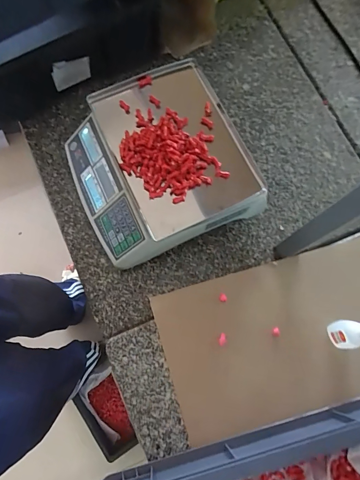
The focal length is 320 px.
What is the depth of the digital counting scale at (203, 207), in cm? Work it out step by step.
Edge pixels: (78, 194), (236, 129)
Physical size: about 30.3 cm
Size in pixels = sqrt((236 - 78)^2 + (194 - 129)^2) = 171 px
Depth = focal length * physical size / size in pixels = 320 * 30.3 / 171 = 56.7 cm
